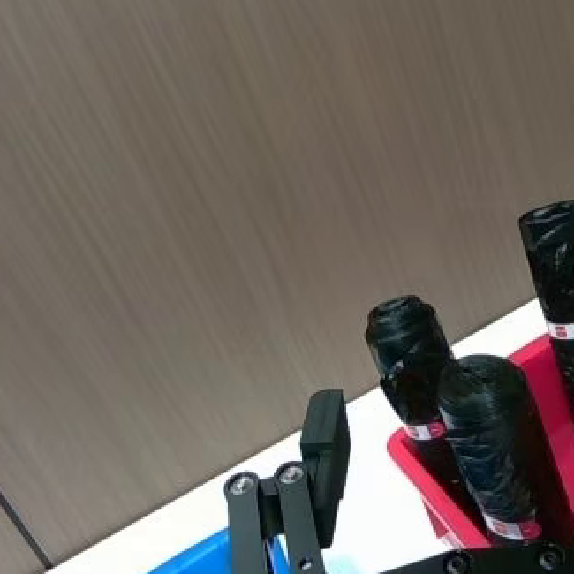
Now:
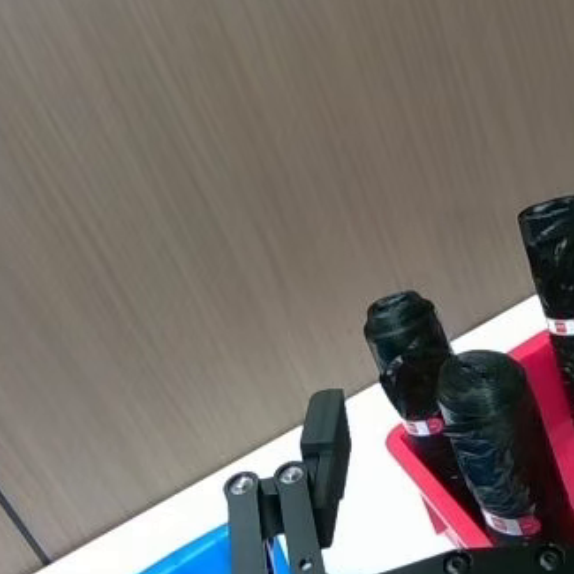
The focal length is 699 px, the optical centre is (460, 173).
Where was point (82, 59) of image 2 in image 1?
[84, 63]
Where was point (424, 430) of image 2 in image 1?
[425, 434]
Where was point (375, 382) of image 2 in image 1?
[376, 386]
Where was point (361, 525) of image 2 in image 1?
[362, 528]
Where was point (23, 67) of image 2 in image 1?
[26, 72]
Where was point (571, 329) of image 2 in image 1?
[571, 333]
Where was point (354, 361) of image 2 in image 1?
[355, 364]
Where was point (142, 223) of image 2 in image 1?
[143, 227]
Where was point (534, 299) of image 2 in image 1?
[534, 303]
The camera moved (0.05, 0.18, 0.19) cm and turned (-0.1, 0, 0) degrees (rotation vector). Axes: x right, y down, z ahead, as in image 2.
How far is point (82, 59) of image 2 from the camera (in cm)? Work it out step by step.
In image 1: (84, 63)
Lens distortion: small
Corrected for the turn = (84, 63) rotated by (0.1, 0, 0) degrees = (84, 62)
Parallax in y = 62 - 59 = 3 px, too small to triangulate
Estimated depth ≈ 46.7 cm
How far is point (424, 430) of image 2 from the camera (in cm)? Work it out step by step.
In image 1: (425, 434)
Lens distortion: small
Corrected for the turn = (425, 434) rotated by (0.1, 0, 0) degrees = (425, 433)
Parallax in y = 433 - 430 = 3 px, too small to triangulate
Estimated depth ≈ 39.4 cm
